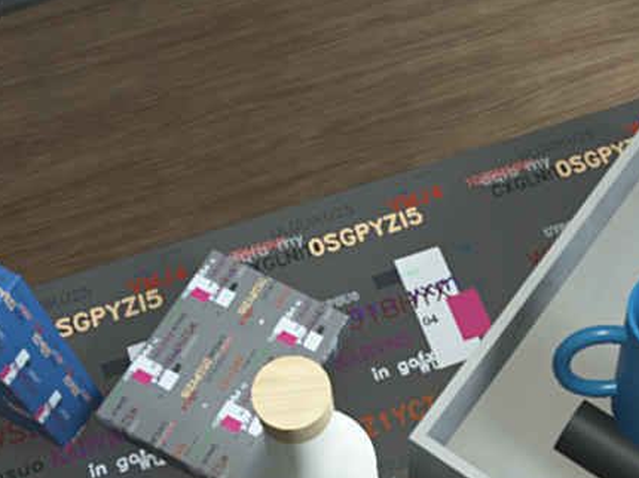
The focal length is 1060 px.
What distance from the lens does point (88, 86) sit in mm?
1768

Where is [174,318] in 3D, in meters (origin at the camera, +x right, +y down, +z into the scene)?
(-0.087, 0.048, 0.649)

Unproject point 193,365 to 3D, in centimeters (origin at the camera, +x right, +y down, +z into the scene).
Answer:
(-7.4, 7.5, 63.2)

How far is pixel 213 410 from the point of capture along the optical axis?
2.022 ft

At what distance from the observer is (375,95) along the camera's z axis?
1723mm

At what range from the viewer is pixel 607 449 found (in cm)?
57.8

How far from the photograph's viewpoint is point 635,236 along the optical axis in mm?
683

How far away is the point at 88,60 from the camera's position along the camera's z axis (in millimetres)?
1796

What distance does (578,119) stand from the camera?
2.418ft

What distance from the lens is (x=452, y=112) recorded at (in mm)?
1697

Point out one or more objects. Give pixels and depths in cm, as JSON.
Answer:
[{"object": "cylinder", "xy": [621, 459], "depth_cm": 57.4}]
